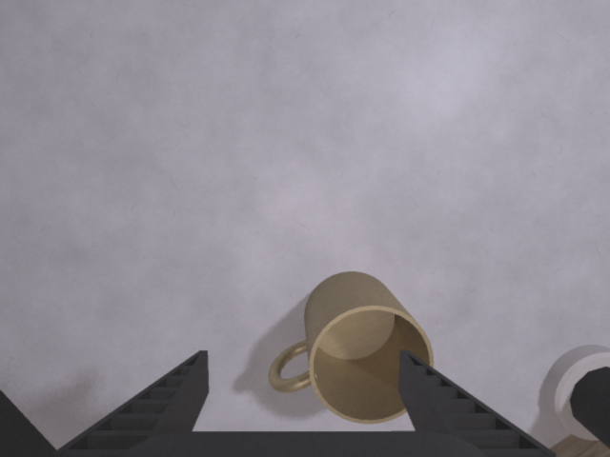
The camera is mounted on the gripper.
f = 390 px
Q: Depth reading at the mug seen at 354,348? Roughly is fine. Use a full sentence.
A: The z-distance from the camera to the mug seen at 354,348 is 37 cm.
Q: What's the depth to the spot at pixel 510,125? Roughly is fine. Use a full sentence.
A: In camera coordinates, the spot at pixel 510,125 has a depth of 35 cm.
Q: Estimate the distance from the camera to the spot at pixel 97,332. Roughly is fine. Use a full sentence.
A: The distance between the lens and the spot at pixel 97,332 is 36 cm.
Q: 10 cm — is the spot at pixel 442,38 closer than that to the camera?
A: No
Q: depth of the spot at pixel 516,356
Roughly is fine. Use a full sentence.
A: The spot at pixel 516,356 has a depth from the camera of 38 cm.
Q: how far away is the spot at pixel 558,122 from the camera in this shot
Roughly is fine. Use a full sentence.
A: In this image, the depth of the spot at pixel 558,122 is roughly 35 cm.
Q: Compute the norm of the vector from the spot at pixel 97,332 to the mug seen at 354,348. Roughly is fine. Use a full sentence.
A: The vector from the spot at pixel 97,332 to the mug seen at 354,348 has a length of 24 cm.
